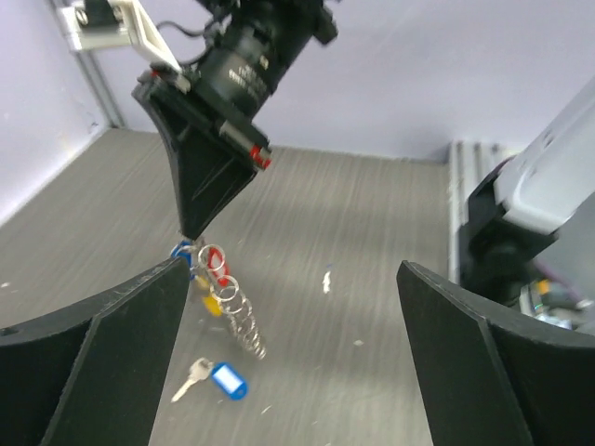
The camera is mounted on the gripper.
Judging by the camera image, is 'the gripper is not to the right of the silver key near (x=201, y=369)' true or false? False.
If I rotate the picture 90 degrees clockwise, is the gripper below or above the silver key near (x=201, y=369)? Below.
